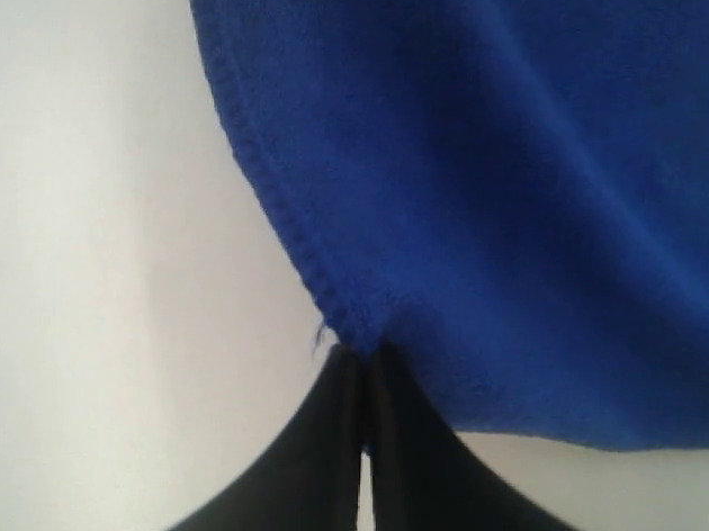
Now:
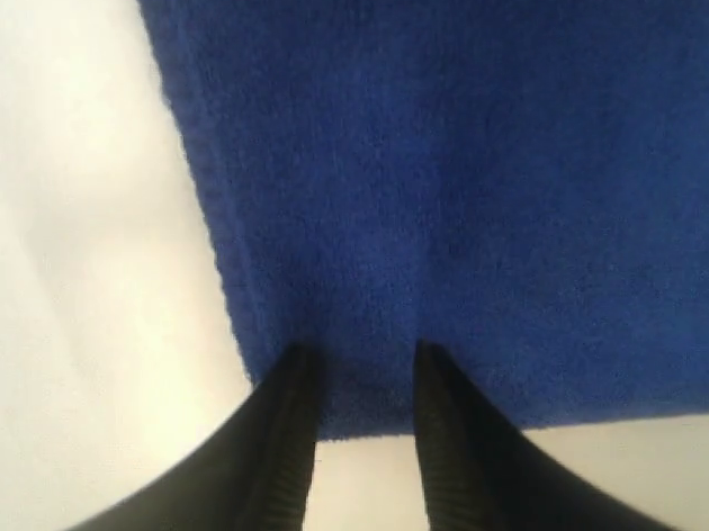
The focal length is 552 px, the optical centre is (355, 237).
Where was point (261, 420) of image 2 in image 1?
on the gripper
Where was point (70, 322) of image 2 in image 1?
[94, 437]
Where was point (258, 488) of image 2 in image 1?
on the gripper
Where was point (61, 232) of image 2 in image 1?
[102, 366]
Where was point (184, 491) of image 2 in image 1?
on the gripper
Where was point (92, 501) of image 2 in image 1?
out of view
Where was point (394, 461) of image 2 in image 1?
out of view
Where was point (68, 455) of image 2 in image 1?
out of view
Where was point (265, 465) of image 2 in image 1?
on the gripper
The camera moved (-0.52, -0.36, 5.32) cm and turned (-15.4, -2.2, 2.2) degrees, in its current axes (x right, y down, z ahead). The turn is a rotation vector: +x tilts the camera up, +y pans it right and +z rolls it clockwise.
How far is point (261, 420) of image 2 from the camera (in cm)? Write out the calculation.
In image 1: it moves with the camera, so can't triangulate
Depth ≈ 8.5 cm
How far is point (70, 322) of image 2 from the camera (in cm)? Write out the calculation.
In image 1: (94, 437)
Lens distortion: small
Without the rotation = (94, 437) rotated by (15.4, 2.2, -2.2) degrees = (138, 287)
Disparity in x = 138 - 70 = 68 px
Pixels from centre = 138 - 355 = -217 px
Depth = (focal length * move right - pixels from centre * move ahead) / disparity = (552 * (-0.52) - (-217) * 5.32) / 68 = (-287.04 - (-1154.44)) / 68 = 867.4 / 68 = 12.8 cm
